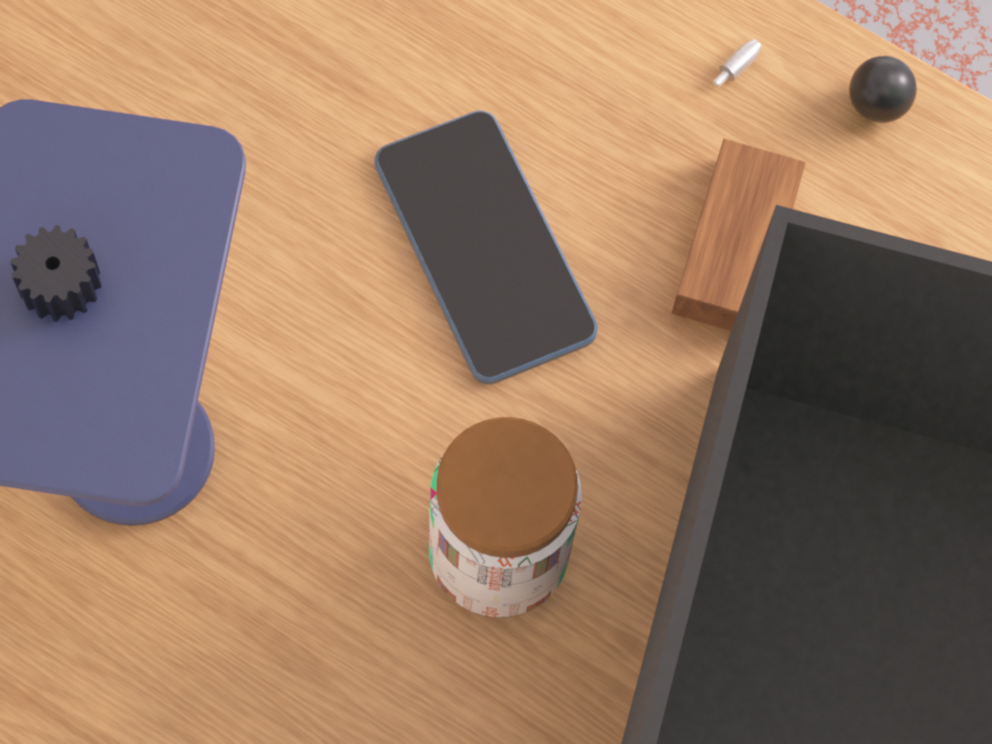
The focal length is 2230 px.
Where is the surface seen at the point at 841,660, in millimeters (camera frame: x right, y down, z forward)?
(188, 157, 1212)

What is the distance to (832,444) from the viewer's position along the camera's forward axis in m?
1.257

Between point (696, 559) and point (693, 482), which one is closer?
point (696, 559)

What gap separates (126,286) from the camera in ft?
3.399

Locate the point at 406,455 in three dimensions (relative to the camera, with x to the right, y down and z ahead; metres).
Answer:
(-0.050, 0.047, 1.249)

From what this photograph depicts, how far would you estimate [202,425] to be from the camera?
4.076 feet

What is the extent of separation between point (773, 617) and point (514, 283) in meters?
0.240

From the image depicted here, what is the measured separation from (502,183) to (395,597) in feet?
0.834

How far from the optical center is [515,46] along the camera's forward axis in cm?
134.5

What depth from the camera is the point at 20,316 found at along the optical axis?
1.029 m

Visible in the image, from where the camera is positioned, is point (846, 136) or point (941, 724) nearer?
point (941, 724)

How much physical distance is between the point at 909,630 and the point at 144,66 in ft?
1.819

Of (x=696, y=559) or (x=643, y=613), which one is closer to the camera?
(x=696, y=559)

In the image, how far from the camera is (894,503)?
4.086ft

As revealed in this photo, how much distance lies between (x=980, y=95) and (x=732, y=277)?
8.26 inches

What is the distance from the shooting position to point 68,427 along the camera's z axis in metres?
1.010

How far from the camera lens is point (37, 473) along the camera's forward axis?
3.287ft
